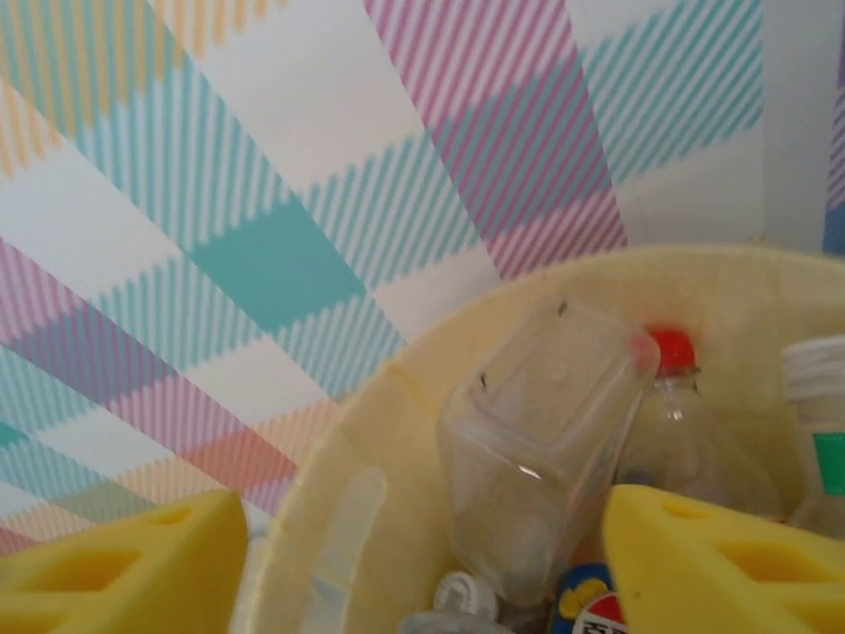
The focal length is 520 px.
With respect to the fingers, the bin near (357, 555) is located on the left.
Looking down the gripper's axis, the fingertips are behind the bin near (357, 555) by 0.102m.
